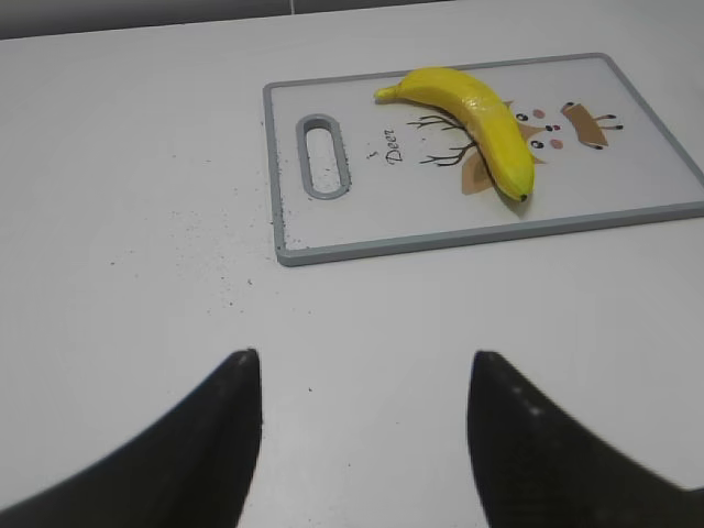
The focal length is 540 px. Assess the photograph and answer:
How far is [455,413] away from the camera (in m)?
0.334

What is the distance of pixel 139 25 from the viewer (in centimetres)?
65.9

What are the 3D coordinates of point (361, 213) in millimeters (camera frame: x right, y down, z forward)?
(5, -28, 432)

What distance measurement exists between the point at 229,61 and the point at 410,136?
229 millimetres

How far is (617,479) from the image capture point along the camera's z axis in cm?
7.2

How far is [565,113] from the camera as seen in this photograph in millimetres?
501

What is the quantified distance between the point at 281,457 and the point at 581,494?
27.8cm

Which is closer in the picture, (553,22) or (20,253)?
(20,253)

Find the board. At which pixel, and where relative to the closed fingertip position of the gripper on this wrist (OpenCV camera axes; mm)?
(362,209), offset (4, -64, 314)

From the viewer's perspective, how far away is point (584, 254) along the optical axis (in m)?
0.407

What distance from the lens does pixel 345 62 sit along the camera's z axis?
0.571 m

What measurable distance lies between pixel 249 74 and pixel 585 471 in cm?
55.1

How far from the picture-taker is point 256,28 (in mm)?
618

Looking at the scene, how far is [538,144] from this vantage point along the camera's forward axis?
1.564ft

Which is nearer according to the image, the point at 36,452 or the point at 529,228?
the point at 36,452

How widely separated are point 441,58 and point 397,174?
0.184 m

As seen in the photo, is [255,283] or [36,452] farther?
[255,283]

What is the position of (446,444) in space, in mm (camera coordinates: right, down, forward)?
(54, 117, 322)
